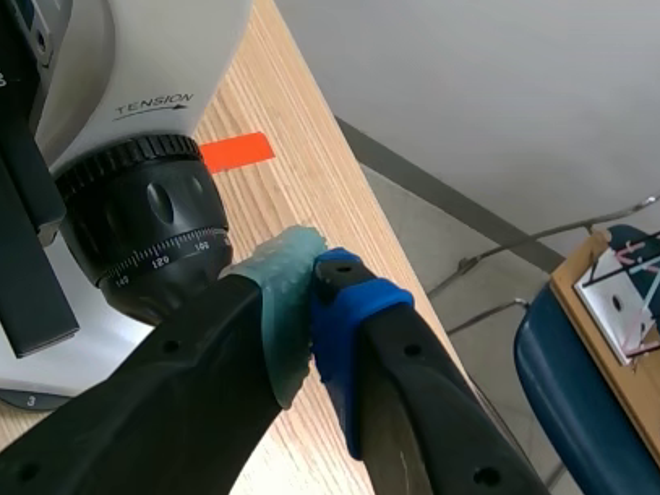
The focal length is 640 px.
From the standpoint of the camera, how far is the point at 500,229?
1.549 m

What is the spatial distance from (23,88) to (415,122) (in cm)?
120.3

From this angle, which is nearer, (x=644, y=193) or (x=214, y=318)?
(x=214, y=318)

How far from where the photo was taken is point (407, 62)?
1209 mm

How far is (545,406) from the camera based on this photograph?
916mm

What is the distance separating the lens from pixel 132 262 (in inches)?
8.14

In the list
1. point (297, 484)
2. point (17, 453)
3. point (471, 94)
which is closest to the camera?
point (17, 453)

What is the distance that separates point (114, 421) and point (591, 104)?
123.3 cm

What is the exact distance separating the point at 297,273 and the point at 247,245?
11.05 inches

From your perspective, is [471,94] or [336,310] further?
[471,94]

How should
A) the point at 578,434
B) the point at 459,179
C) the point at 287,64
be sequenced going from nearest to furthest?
the point at 287,64 < the point at 578,434 < the point at 459,179

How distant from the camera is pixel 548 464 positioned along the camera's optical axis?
1.429 metres

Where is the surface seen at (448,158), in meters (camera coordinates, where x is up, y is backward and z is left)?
(0.197, -1.399, -0.263)

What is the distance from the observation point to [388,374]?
0.085 metres

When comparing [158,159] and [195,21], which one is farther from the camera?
[158,159]

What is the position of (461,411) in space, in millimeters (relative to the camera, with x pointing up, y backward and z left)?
(-20, -75, -16)

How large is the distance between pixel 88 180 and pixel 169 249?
34 mm

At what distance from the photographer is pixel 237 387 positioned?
101 millimetres

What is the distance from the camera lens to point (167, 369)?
8.4 cm

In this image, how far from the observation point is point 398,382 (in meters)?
0.083

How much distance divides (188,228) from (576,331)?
2.923 feet

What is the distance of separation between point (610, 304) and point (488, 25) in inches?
20.39

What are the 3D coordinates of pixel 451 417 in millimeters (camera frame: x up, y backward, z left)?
(-20, -74, -14)
